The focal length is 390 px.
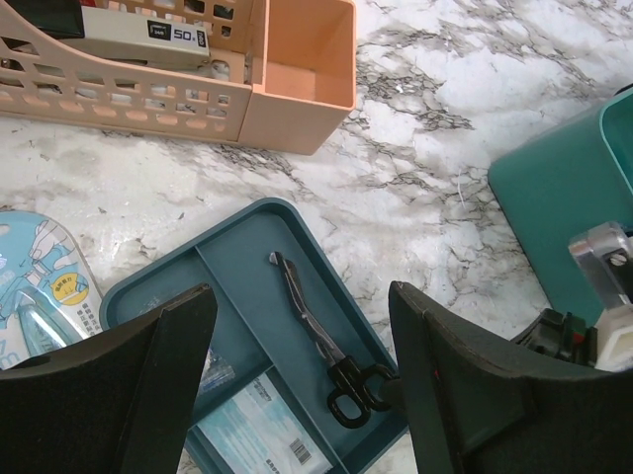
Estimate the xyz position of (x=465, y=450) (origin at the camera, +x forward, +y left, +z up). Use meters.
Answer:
(0.077, -0.029, -0.042)

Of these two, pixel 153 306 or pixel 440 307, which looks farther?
pixel 153 306

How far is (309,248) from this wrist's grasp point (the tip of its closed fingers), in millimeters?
164

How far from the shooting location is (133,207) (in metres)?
0.289

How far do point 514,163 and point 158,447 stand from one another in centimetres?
37.1

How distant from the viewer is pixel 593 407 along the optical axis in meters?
0.045

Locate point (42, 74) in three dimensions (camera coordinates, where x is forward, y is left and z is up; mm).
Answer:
(225, 163, 99)

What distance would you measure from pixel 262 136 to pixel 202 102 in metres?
0.059

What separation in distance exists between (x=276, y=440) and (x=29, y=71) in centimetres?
29.3

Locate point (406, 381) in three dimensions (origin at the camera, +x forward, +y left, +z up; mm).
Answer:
(125, -28, -45)

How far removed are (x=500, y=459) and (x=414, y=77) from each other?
0.388 metres

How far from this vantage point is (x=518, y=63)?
43.9 centimetres

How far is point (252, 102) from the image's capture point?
9.89 inches

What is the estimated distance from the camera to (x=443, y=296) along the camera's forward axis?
0.364 meters

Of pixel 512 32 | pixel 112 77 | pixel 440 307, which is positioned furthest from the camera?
pixel 512 32

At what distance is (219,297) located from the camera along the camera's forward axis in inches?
11.67

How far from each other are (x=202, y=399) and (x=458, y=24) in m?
0.446

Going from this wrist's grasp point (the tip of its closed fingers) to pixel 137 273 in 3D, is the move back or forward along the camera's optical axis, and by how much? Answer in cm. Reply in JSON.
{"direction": "forward", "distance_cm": 10.9}

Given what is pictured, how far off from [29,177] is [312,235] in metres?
0.206

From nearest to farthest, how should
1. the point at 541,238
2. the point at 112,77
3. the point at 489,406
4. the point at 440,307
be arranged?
the point at 489,406, the point at 440,307, the point at 112,77, the point at 541,238

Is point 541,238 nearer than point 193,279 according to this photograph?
No

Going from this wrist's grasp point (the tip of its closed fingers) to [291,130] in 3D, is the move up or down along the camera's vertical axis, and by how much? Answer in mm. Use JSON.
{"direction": "up", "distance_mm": 103}

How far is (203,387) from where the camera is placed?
279 millimetres

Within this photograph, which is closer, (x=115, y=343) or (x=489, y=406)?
(x=489, y=406)

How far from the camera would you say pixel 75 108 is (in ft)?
0.863

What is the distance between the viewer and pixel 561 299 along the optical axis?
0.385m

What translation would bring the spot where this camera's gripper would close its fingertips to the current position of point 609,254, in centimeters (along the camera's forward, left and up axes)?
(3.2, -14.4, 1.3)
